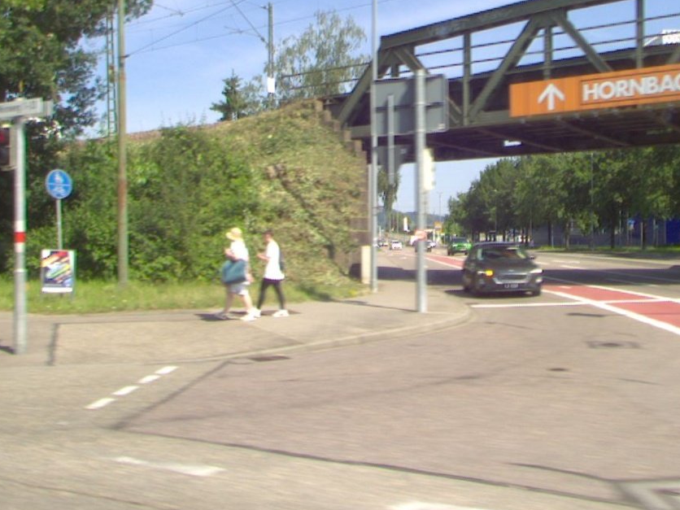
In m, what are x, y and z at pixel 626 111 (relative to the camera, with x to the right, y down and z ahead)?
(8.64, -4.16, 23.70)

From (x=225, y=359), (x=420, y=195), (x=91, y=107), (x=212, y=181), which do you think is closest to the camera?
(x=225, y=359)

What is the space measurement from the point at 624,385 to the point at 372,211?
790 inches

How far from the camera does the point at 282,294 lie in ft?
48.7

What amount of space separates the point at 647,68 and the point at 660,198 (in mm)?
49685

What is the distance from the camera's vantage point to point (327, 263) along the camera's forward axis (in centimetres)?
2363

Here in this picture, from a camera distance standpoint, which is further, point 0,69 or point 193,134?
point 193,134

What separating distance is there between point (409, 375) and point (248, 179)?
1710cm

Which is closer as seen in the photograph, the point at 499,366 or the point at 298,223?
the point at 499,366

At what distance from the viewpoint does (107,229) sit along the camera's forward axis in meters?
23.5

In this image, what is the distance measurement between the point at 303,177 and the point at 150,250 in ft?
19.9

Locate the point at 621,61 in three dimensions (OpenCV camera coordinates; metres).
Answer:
(8.71, -5.78, 24.35)

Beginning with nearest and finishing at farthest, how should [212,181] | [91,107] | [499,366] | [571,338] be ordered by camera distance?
1. [499,366]
2. [571,338]
3. [212,181]
4. [91,107]

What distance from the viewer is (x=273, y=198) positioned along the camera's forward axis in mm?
25336

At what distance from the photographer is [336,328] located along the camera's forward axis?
42.3ft

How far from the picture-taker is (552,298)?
2026 centimetres

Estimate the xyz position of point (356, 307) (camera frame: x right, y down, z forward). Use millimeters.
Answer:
(335, 1014, 15903)

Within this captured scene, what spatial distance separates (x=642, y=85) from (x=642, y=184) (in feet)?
171

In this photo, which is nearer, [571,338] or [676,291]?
[571,338]

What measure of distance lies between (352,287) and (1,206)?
13.6 m

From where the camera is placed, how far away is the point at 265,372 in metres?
9.59

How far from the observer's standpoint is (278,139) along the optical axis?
28.4m

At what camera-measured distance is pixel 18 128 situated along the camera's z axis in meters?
26.1
